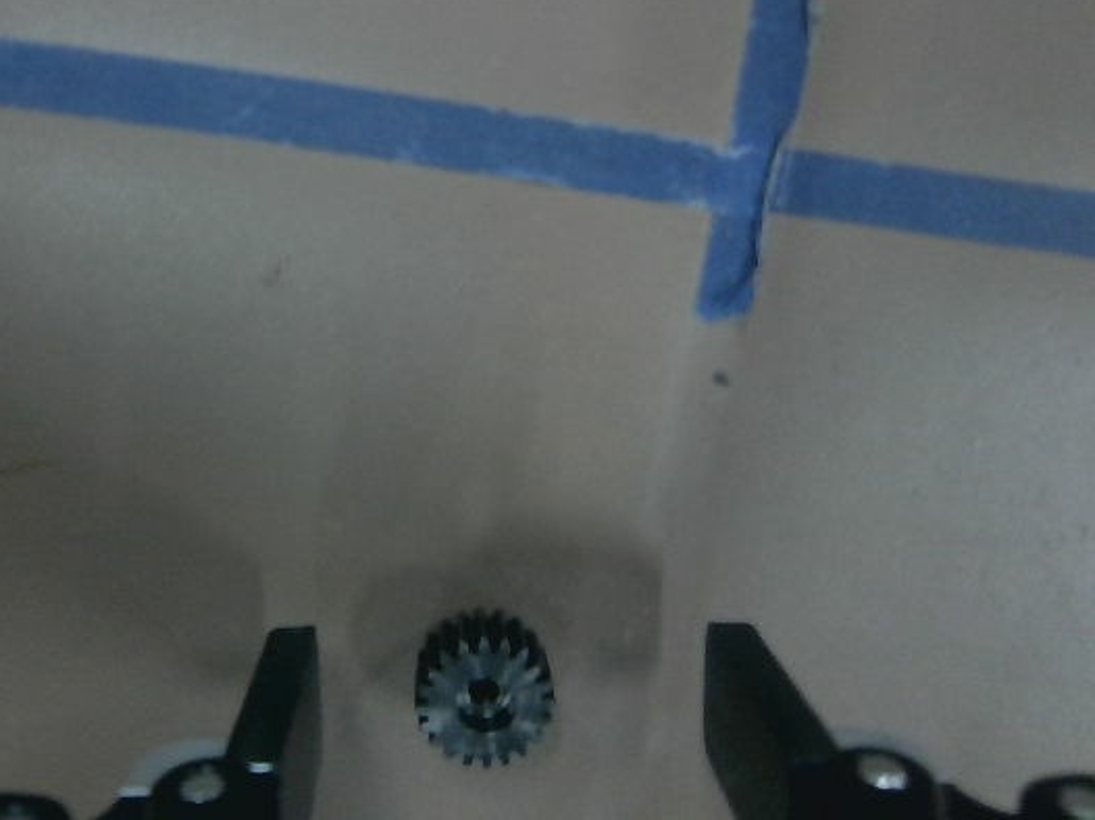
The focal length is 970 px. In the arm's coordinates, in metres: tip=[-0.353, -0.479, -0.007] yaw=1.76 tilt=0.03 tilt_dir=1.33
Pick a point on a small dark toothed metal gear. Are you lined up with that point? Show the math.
Small dark toothed metal gear: at (481, 675)
Going straight down, the gripper lands at: (509, 670)
Offset right in the image ≈ -0.006 m
Offset up in the image ≈ 0.003 m
Image right, in the arm's axes = (cos(yaw), sin(yaw)) = (cos(1.76), sin(1.76)) = (-0.188, 0.982)
Image up, in the arm's axes = (-sin(yaw), cos(yaw)) = (-0.982, -0.188)
Move = offset right × image right + offset up × image up = -0.006 × (-0.188, 0.982) + 0.003 × (-0.982, -0.188) = (-0.002, -0.006) m
Goal = tip + move = (-0.353, -0.479) + (-0.002, -0.006) = (-0.355, -0.485) m
Length of the move = √((-0.002)² + (-0.006)²) = 0.006 m
Lined up (within 0.02 m)? 0.006 < 0.02, so yes
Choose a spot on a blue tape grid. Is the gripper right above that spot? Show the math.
Blue tape grid: at (754, 180)
Going straight down, the gripper lands at: (509, 670)
Offset right in the image ≈ 0.039 m
Offset up in the image ≈ 0.080 m
Image right, in the arm's axes = (cos(yaw), sin(yaw)) = (cos(1.76), sin(1.76)) = (-0.188, 0.982)
Image up, in the arm's axes = (-sin(yaw), cos(yaw)) = (-0.982, -0.188)
Move = offset right × image right + offset up × image up = 0.039 × (-0.188, 0.982) + 0.080 × (-0.982, -0.188) = (-0.086, 0.023) m
Goal = tip + move = (-0.353, -0.479) + (-0.086, 0.023) = (-0.439, -0.456) m
Length of the move = √((-0.086)² + 0.023²) = 0.089 m
Lined up (within 0.02 m)? 0.089 ≥ 0.02, so no
